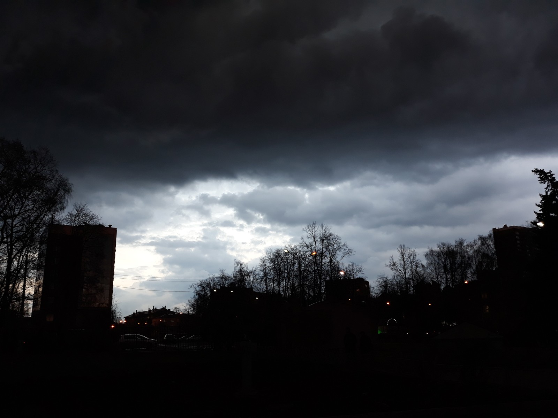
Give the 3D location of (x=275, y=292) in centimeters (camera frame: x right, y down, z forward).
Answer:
(-44, 1115, 5519)

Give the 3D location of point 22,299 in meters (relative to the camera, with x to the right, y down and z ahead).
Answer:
(-15.10, 5.36, 24.47)

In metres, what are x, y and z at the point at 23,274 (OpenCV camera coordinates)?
(-15.86, 4.09, 25.80)

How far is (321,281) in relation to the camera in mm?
50156

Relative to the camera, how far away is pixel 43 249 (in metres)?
27.7

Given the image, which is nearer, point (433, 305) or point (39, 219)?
point (39, 219)

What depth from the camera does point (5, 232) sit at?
24641mm

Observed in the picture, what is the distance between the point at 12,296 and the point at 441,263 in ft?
229

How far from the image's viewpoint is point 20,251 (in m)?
24.5

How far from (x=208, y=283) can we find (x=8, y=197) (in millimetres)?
44755

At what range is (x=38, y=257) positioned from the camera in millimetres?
27172

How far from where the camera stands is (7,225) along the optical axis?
2470 centimetres

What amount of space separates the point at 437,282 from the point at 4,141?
2727 inches

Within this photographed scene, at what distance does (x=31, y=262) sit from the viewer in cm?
2652

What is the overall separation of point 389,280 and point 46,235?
5909 cm

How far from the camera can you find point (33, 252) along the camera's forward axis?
26406 millimetres

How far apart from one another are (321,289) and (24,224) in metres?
33.7

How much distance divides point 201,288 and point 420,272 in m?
37.1

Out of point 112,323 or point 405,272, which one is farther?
point 405,272

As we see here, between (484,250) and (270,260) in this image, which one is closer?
(270,260)

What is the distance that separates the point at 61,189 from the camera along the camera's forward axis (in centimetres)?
2766

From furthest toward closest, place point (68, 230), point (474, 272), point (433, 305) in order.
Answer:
point (474, 272) → point (433, 305) → point (68, 230)

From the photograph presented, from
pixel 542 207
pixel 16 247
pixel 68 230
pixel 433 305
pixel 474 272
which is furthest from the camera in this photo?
pixel 474 272
